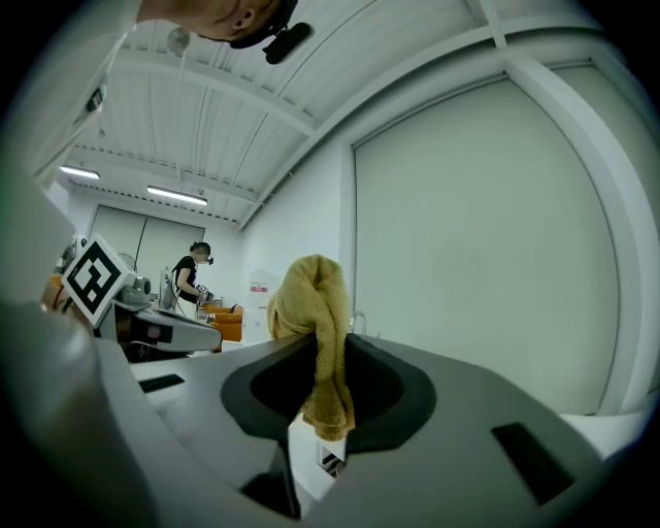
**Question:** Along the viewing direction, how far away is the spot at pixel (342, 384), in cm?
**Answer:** 9.7

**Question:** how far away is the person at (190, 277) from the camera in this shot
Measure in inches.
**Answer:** 49.2

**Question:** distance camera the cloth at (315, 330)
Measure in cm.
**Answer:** 10.0

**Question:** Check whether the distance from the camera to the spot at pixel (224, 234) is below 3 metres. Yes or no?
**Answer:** no

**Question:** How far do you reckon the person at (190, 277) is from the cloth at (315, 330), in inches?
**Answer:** 71.8

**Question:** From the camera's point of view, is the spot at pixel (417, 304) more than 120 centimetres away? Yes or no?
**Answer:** no

